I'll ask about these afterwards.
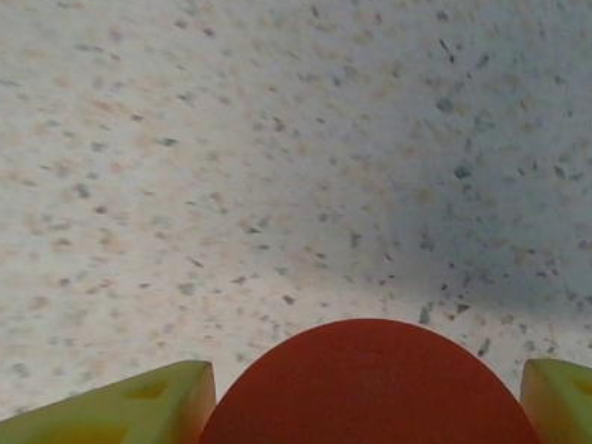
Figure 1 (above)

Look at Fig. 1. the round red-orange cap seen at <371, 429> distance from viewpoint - 8 cm
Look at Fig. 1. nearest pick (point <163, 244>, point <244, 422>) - point <244, 422>
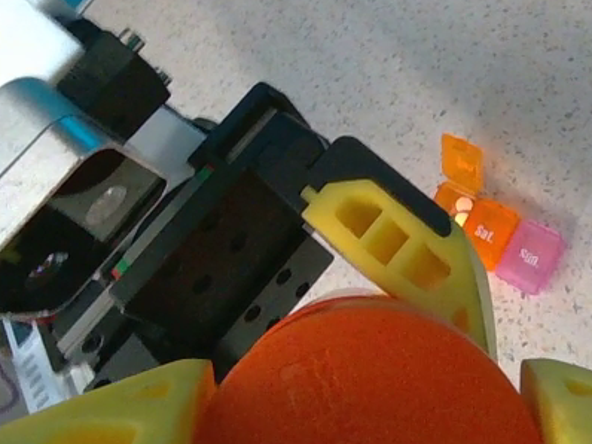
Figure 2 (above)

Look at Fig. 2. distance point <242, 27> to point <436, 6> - 18 cm
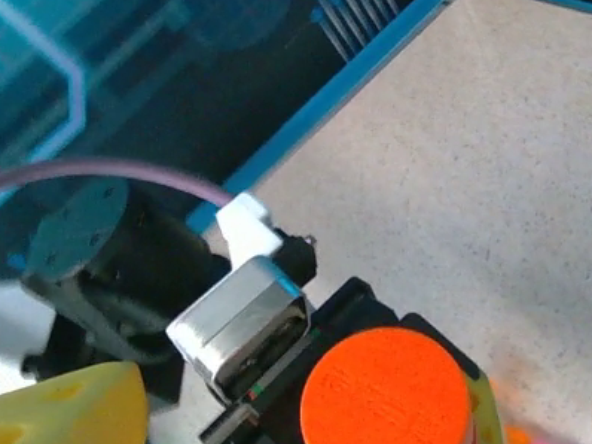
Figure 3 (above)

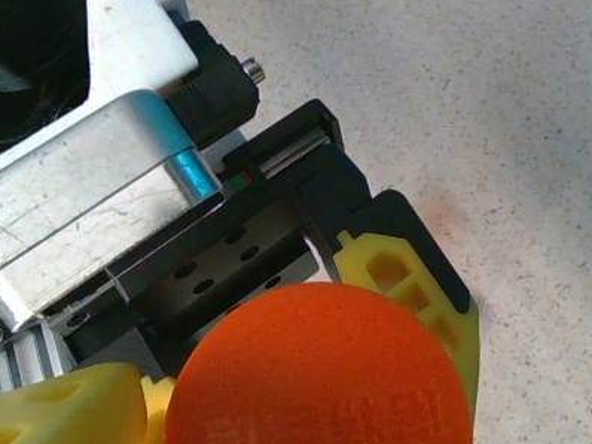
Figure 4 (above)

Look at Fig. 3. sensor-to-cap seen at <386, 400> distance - 17 cm
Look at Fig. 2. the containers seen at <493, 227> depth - 35 cm
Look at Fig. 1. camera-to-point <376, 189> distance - 15 cm
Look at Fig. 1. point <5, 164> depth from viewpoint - 17 cm
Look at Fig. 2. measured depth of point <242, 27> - 52 cm
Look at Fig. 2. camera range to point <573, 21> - 36 cm
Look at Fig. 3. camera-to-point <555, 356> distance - 47 cm
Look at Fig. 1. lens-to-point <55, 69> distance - 17 cm
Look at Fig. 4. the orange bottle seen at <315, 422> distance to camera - 9 cm
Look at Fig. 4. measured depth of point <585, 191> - 42 cm
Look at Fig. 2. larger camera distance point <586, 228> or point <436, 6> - point <436, 6>
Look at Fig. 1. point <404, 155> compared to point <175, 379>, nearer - point <175, 379>
